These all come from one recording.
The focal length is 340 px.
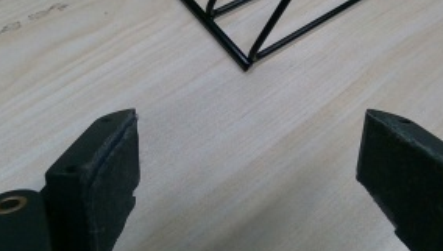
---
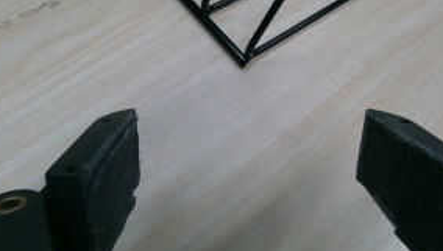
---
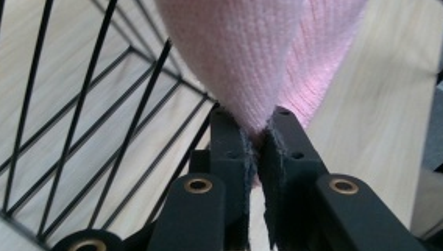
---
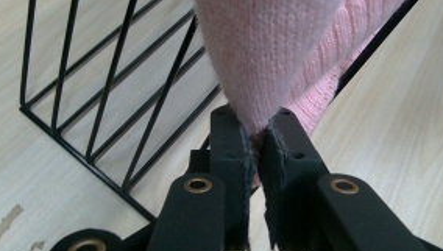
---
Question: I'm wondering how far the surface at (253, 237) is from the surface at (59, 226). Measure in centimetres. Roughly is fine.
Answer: About 13 cm.

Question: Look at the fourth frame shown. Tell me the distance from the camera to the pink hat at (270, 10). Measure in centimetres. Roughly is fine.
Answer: About 7 cm.

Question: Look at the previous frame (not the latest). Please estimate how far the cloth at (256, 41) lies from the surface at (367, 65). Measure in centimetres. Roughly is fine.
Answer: About 40 cm.

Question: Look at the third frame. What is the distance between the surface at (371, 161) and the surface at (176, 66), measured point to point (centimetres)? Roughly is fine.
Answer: About 23 cm.

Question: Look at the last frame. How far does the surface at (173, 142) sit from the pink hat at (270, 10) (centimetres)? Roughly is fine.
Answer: About 18 cm.

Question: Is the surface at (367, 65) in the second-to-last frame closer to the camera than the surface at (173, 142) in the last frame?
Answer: No.

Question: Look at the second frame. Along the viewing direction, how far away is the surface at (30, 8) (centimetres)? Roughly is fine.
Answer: About 16 cm.

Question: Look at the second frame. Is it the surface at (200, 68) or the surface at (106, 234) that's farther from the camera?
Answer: The surface at (200, 68).

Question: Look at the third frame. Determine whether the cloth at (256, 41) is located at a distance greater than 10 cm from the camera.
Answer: No.

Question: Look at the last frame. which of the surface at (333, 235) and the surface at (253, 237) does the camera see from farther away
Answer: The surface at (253, 237).

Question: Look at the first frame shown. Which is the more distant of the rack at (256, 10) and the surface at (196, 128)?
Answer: The rack at (256, 10).

